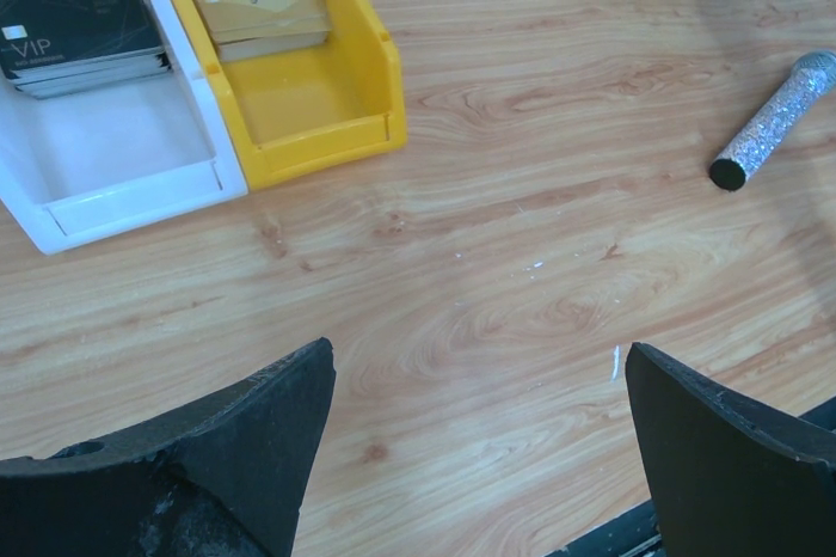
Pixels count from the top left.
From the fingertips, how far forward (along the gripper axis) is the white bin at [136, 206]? 15.7 cm
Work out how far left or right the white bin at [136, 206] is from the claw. left by 21.3 cm
